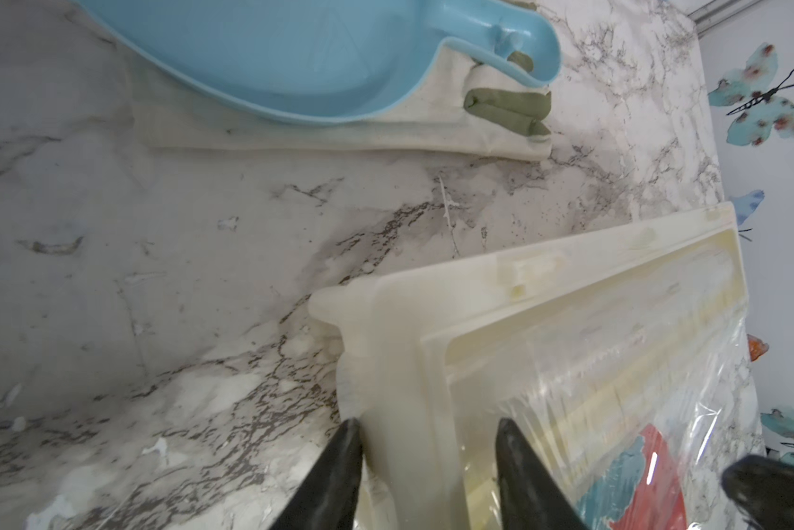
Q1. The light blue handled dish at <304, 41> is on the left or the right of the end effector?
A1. Left.

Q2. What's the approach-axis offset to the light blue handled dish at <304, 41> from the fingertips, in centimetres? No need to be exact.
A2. About 11 centimetres.

